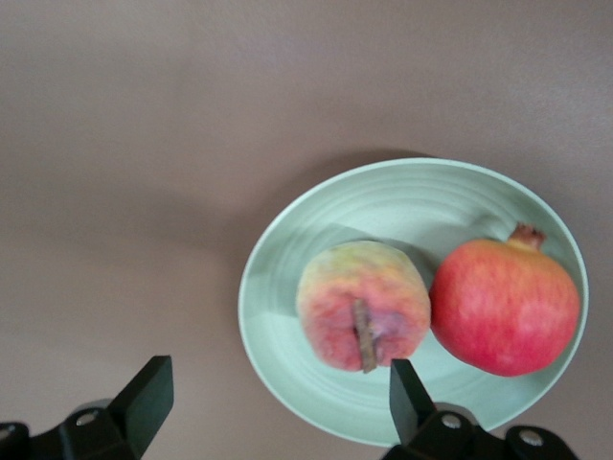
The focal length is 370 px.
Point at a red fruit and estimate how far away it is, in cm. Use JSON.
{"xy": [505, 301], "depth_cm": 19.8}
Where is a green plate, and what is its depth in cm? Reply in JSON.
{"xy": [422, 206], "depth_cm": 23.8}
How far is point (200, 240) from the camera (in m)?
0.26
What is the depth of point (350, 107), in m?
0.23
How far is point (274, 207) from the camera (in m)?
0.25
